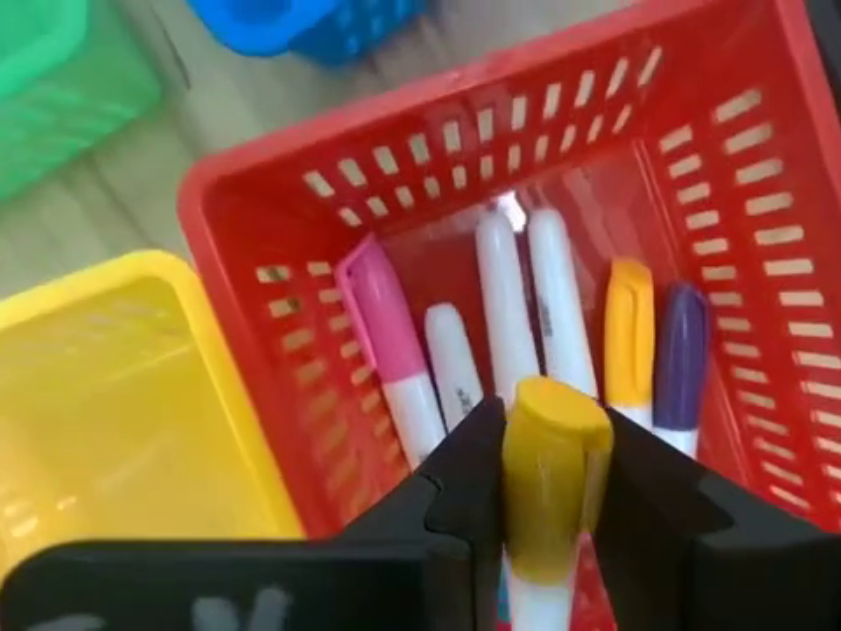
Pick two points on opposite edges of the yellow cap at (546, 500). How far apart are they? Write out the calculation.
Actual size: about 3.1 cm
Endpoints: (532, 580), (568, 387)
Size in pixels = sqrt((568 - 532)^2 + (580 - 387)^2) = 196 px
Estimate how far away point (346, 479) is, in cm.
11.5
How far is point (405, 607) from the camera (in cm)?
3.7
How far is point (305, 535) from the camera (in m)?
0.102
